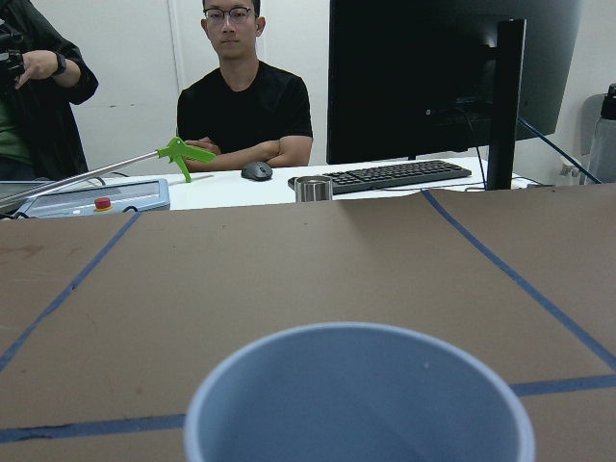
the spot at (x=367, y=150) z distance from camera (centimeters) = 70.7
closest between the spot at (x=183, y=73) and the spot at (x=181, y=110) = spot at (x=181, y=110)
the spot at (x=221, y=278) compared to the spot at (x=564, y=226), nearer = spot at (x=221, y=278)
